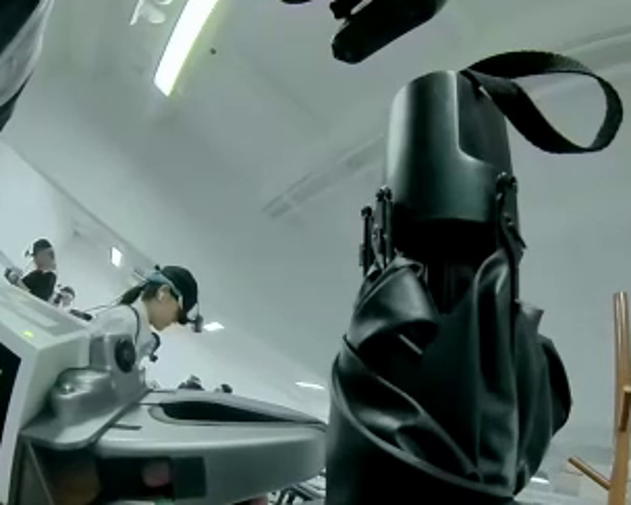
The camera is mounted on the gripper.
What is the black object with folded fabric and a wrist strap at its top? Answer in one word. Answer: Umbrella
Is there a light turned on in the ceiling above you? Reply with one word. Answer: Yes
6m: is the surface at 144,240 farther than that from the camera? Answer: No.
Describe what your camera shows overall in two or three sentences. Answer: I'm looking up from a low angle in a white room with bright ceiling lights, with a folded black umbrella standing upright close by on the right. On the left is a pale grey device, and beyond it are people wearing dark caps. A brown wooden frame is partly visible at the right edge.
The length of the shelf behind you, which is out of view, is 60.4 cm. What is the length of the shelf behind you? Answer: The shelf behind me is 60.4 cm long.
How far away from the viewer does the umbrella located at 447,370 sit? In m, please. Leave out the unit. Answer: 0.06
